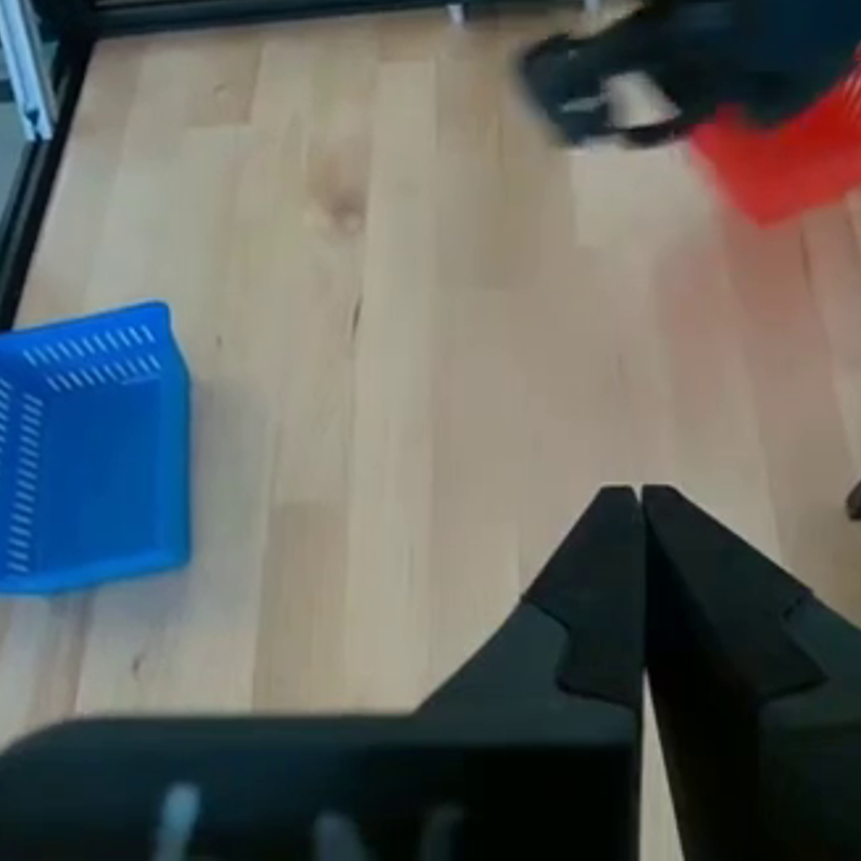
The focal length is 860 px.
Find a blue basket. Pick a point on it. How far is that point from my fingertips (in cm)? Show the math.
Where the fingertips would meet: pixel (626, 529), depth ~ 10.9 cm
Blue basket: pixel (69, 491), depth ~ 49.4 cm
Forward = object depth - fingertip depth = 49.4 - 10.9 = 38.5 cm
Right of the fingertips ~ -28.7 cm
Down from the fingertips ~ 4.4 cm
Distance = sqrt(forward**2 + right**2 + down**2) = sqrt(38.5**2 + (-28.7)**2 + 4.4**2) = 48.2 cm
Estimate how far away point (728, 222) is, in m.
0.563
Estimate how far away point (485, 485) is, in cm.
48.4
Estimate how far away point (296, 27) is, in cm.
67.9
